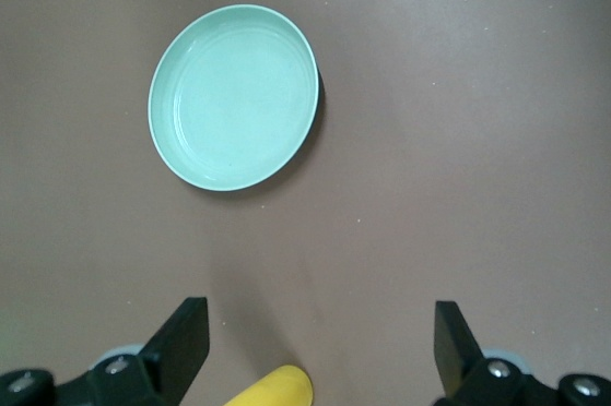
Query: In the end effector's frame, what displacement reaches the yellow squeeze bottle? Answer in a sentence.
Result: The end effector reaches the yellow squeeze bottle with its fingertips after moving 4.7 centimeters to the left, 16.4 centimeters down and 17.6 centimeters forward.
